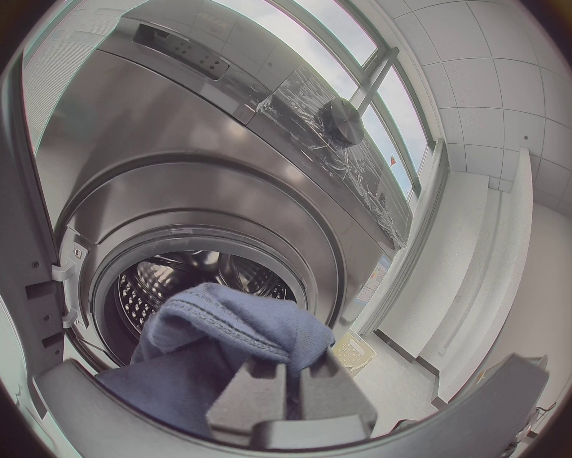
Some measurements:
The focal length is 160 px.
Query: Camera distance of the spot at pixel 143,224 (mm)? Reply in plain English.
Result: The z-distance from the camera to the spot at pixel 143,224 is 122 millimeters.
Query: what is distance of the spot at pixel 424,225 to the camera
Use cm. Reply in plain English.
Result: The spot at pixel 424,225 lies at roughly 165 centimeters from the camera.
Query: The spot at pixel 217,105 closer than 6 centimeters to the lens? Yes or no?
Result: No.
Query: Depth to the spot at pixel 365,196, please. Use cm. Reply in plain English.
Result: The spot at pixel 365,196 lies at roughly 21 centimeters from the camera.
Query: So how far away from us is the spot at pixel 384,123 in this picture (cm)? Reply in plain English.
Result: The range from the camera to the spot at pixel 384,123 is 115 centimeters.
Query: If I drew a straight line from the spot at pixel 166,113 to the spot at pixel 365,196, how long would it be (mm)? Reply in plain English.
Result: The distance of the spot at pixel 166,113 from the spot at pixel 365,196 is about 244 millimeters.
